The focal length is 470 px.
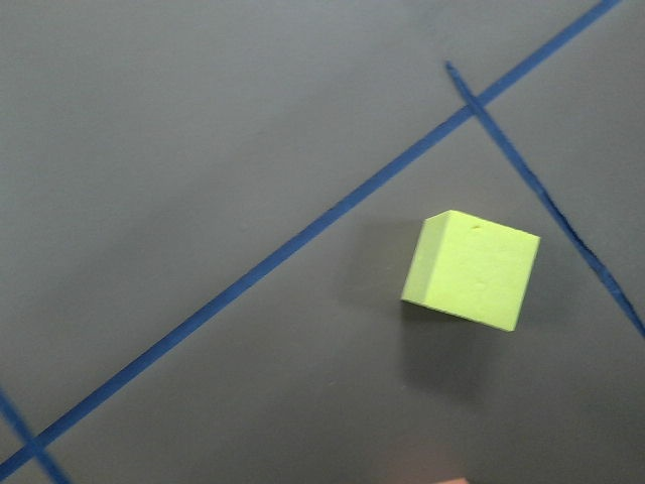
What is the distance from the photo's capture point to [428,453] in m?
0.344

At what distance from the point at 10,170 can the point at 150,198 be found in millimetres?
101

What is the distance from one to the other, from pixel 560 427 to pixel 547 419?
11mm

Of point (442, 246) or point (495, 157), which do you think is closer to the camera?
point (442, 246)

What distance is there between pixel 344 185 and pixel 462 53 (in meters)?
0.136

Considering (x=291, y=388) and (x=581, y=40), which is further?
(x=581, y=40)

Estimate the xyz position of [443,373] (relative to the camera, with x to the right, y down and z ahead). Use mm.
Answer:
(90, 96, 348)

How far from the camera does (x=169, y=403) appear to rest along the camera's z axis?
13.17 inches

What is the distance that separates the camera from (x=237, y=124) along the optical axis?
1.137ft

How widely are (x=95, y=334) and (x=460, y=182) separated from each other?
28.9 centimetres

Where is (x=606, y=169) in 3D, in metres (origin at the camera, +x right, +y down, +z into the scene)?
(0.219, -0.058, 0.361)

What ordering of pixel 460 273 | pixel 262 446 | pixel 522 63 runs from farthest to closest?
pixel 522 63 > pixel 262 446 > pixel 460 273

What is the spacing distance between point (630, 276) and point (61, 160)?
0.433m

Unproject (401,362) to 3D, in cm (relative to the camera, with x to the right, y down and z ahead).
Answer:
(5.8, 8.7, 34.6)

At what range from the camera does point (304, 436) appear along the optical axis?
0.339 meters

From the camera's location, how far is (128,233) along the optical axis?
1.109ft

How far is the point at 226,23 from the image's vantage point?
1.147ft

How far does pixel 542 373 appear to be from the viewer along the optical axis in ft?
1.156

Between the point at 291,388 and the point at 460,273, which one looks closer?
the point at 460,273

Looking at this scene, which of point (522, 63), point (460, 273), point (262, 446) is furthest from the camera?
point (522, 63)

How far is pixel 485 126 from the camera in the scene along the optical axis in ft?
1.172

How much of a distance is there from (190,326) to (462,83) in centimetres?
27.2

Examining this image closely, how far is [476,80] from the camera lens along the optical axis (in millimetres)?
358
